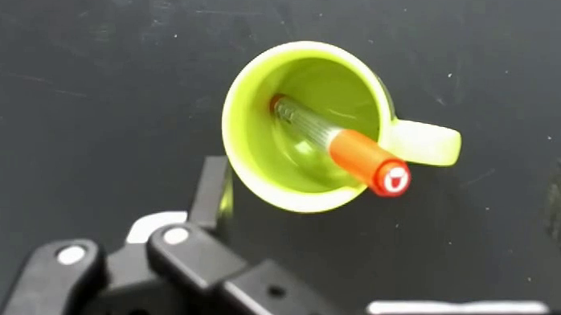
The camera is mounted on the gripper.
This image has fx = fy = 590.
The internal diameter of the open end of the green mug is 0.078 m.
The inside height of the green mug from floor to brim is 0.094 m.
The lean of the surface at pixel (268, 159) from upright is 1°.
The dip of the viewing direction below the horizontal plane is 75°.
